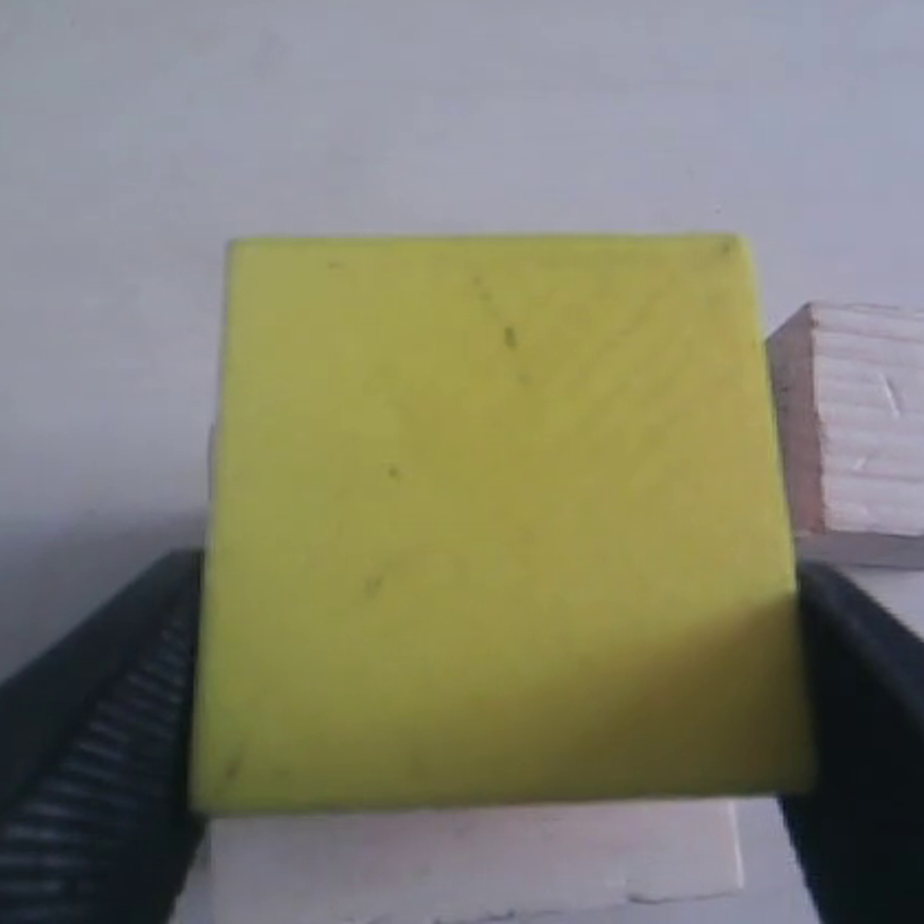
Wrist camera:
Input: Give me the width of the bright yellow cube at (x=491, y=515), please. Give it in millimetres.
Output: 53
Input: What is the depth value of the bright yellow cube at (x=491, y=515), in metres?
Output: 0.100
